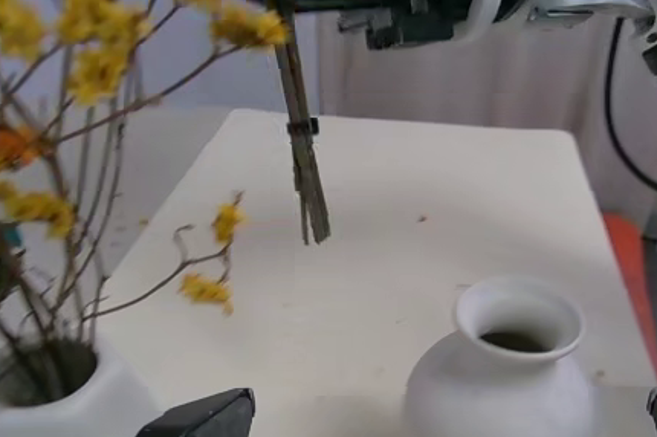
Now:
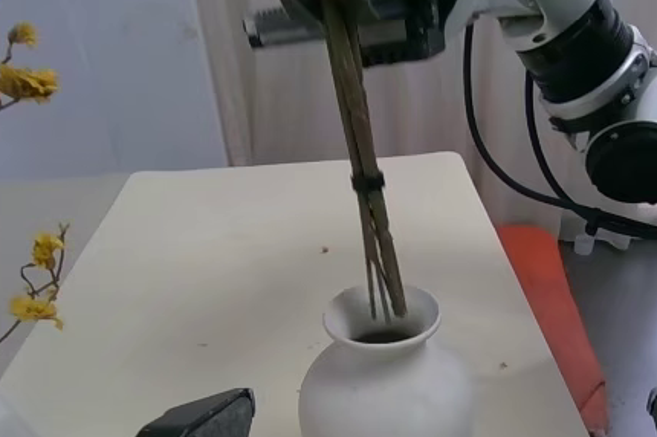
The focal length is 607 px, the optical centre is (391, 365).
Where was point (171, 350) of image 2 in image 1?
[259, 303]
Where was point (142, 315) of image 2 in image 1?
[233, 261]
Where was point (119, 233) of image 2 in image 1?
[216, 170]
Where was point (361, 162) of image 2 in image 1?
moved
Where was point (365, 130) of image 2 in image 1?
moved
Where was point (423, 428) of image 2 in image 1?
out of view
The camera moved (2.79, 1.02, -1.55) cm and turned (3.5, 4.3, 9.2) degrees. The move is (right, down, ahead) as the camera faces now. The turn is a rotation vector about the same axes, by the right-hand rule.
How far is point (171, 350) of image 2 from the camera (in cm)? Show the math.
Match in image 1: (259, 303)
Lens distortion: small
Without the rotation = (259, 303) rotated by (-3.5, -4.3, -9.2) degrees = (206, 365)
Shift in x = 206 - 171 = 35 px
Pixels from centre = 206 - 391 = -185 px
Depth = (focal length * move right - pixels from centre * move ahead) / shift = (607 * 2.79 - (-185) * (-1.55)) / 35 = (1693.53 - 286.75) / 35 = 1406.78 / 35 = 40.2 cm
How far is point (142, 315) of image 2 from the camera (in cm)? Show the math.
Match in image 1: (233, 261)
Lens distortion: small
Without the rotation = (233, 261) rotated by (-3.5, -4.3, -9.2) degrees = (173, 327)
Shift in x = 173 - 142 = 31 px
Pixels from centre = 173 - 391 = -218 px
Depth = (focal length * move right - pixels from centre * move ahead) / shift = (607 * 2.79 - (-218) * (-1.55)) / 31 = (1693.53 - 337.9) / 31 = 1355.63 / 31 = 43.7 cm
